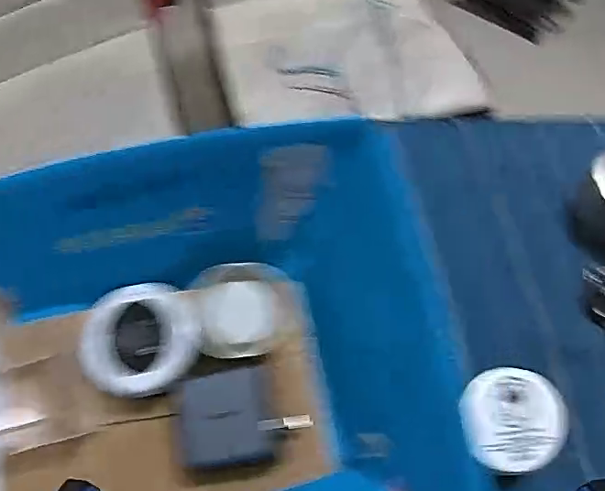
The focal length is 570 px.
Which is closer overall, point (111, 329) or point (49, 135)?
point (111, 329)

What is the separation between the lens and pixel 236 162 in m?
0.312

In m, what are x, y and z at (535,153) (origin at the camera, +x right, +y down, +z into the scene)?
(0.198, -0.083, 0.451)

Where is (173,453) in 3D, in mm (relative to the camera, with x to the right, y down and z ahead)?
(-86, 134, 343)

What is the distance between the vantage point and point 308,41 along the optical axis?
92.3cm

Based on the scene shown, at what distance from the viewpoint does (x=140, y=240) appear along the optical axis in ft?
1.120

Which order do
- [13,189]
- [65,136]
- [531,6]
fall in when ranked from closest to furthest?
[13,189] < [65,136] < [531,6]

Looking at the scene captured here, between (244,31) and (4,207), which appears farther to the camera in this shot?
(244,31)

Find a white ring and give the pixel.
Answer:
(141, 343)

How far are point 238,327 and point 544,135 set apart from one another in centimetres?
31.5

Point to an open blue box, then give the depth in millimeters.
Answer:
(423, 338), 260 millimeters

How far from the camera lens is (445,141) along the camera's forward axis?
17.81 inches

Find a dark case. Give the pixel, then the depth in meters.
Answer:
[226, 425], 0.318 meters

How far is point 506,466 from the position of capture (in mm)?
308

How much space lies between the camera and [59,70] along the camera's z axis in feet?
3.048

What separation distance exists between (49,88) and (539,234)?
2.805 feet

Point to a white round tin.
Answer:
(512, 422)

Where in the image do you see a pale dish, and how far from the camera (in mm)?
[242,310], 356 mm

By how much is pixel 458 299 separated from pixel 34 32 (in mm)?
881

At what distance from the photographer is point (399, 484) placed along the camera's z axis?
0.915 ft

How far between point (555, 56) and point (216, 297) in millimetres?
1541

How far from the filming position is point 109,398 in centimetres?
35.8
